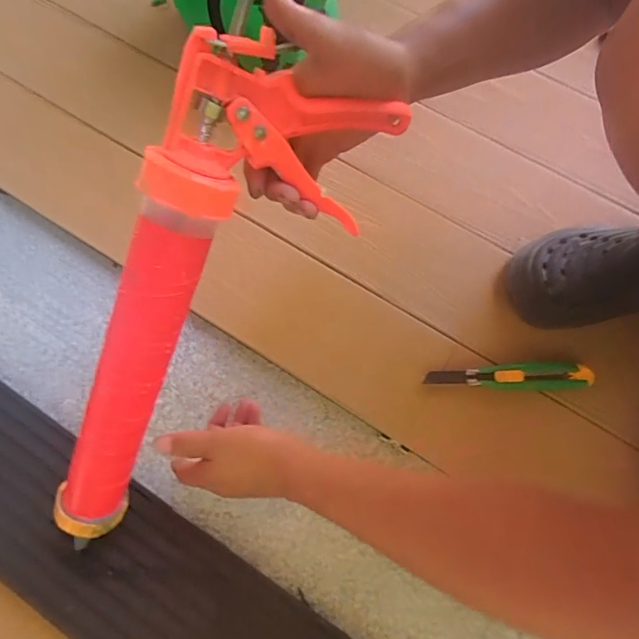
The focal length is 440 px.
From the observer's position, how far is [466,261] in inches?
24.11

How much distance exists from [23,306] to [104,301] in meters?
0.111

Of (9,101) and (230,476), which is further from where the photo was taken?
(9,101)

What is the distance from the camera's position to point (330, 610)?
510 mm

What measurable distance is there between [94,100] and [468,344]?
66.0 centimetres

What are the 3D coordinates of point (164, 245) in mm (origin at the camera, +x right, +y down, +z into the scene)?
(-109, -52, 307)

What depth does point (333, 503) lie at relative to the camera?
32.5cm

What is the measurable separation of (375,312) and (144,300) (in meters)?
0.337

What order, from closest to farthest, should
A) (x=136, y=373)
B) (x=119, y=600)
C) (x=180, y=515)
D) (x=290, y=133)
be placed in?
(x=290, y=133), (x=136, y=373), (x=119, y=600), (x=180, y=515)

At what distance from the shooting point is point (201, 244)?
0.318 metres

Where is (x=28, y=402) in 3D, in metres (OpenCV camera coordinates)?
(-0.373, 0.107, 0.562)

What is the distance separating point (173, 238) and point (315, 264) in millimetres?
318

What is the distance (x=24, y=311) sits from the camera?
60.6cm

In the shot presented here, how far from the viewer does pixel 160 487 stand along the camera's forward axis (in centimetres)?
54.4

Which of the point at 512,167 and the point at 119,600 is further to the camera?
the point at 512,167

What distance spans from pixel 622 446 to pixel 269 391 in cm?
46.0

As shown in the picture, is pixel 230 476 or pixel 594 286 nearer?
pixel 230 476

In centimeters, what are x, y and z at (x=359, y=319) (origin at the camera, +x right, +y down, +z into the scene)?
(5.4, -0.1, 58.8)

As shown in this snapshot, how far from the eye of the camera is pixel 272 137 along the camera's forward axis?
1.018 feet

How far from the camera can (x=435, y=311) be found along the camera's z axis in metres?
0.588

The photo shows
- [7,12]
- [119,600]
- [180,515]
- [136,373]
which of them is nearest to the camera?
[136,373]

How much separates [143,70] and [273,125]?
0.511m

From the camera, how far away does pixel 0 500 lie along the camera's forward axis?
48.9 cm
